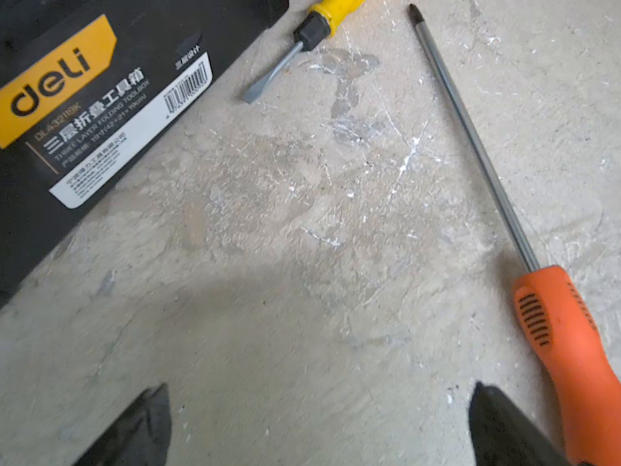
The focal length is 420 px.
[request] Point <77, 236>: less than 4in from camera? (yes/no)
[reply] no
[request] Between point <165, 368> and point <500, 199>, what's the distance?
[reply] 6.1in
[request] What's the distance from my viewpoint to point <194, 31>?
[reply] 6.7in
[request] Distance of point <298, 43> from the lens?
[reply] 8.2in
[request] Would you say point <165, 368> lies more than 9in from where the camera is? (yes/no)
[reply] no
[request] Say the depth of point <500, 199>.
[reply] 7.1in
